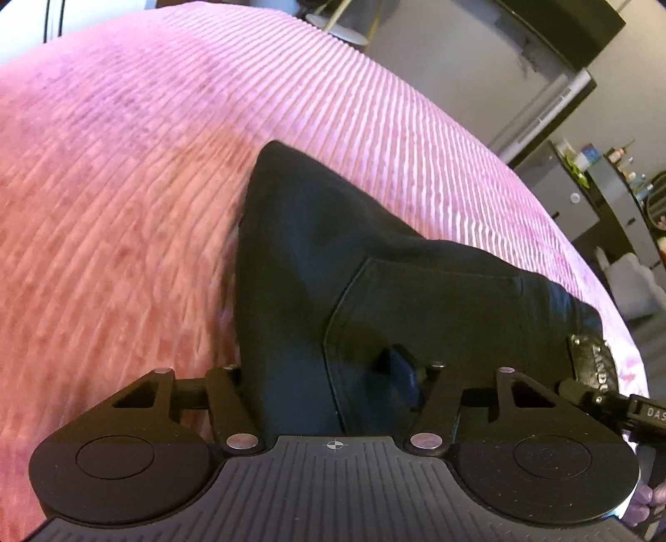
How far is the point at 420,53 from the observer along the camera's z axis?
1.46 m

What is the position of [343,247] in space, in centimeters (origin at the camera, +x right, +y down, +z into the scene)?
(0.6, -1.9, 19.1)

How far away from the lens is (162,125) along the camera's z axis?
21.8 cm

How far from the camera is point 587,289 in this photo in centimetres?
46.3

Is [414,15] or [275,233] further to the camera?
[414,15]

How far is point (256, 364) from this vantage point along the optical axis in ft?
0.45

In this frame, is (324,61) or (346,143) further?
(324,61)

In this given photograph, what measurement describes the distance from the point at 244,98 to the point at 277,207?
0.18 m

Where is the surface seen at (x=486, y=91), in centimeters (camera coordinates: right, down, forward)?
(90.2, -109.3, 144.7)

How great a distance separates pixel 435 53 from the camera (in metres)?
1.43

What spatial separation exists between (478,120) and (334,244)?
6.205ft

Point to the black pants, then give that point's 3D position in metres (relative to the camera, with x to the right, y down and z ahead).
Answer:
(374, 292), at (0.025, 0.008, 0.186)

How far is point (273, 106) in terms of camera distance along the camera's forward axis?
0.29 metres

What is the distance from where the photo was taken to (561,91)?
1.11 m

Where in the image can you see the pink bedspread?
(125, 208)

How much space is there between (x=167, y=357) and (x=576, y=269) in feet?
2.13

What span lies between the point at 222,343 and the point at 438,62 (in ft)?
6.43

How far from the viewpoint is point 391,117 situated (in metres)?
0.40

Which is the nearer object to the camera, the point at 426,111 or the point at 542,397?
the point at 542,397
